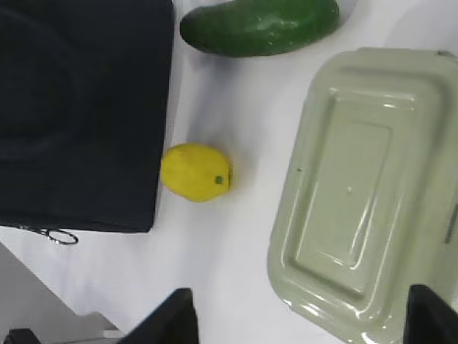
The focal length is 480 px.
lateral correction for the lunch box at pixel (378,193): Right
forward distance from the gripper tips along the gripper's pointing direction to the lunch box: 12.2cm
